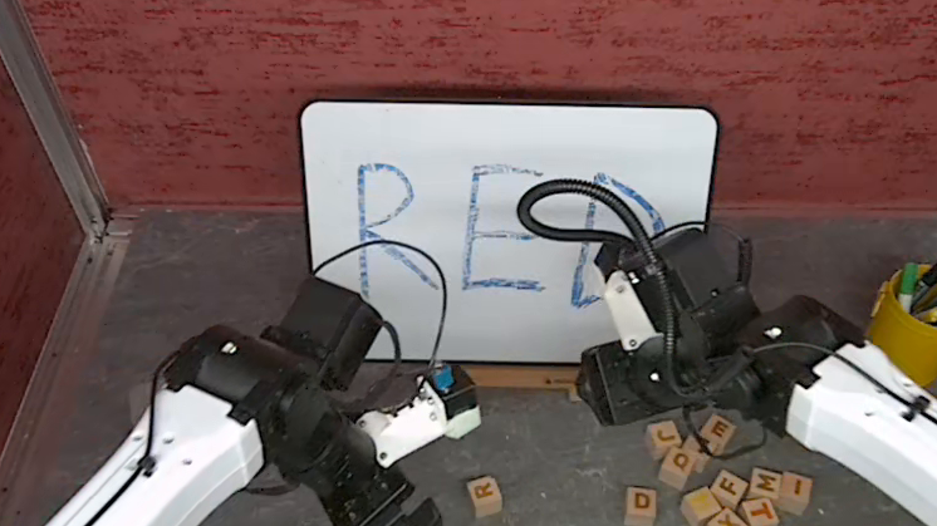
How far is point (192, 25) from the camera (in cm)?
104.4
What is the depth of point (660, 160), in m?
0.91
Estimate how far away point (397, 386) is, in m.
0.68
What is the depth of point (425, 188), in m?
0.93
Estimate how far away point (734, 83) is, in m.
1.10
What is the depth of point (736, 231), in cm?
123.5
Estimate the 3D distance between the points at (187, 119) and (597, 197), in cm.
72.7
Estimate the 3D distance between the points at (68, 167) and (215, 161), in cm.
18.6
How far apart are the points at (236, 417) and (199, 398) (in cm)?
2.8
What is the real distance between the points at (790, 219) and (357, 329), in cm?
78.1
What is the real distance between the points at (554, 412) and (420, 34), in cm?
46.0
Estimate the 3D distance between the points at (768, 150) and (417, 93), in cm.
46.3
